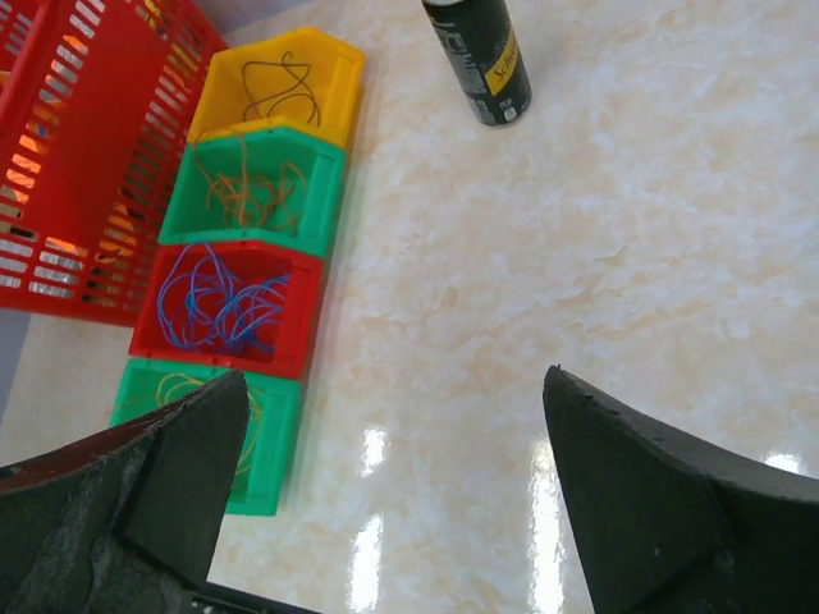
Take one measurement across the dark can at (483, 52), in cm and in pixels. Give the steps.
True size ≈ 5.4 cm
Endpoints: (453, 67), (516, 38)
Apparent size = √((516 − 453)² + (67 − 38)²) = 69 px
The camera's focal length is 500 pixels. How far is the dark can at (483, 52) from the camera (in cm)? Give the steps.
Distance from the camera = focal length × true size / apparent size = 500 × 5.4 / 69 = 39.1 cm
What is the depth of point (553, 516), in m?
0.368
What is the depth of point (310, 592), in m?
0.434
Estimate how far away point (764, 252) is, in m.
0.354
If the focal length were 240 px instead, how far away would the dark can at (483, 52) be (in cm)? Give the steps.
Distance from the camera = focal length × true size / apparent size = 240 × 5.4 / 69 = 18.8 cm
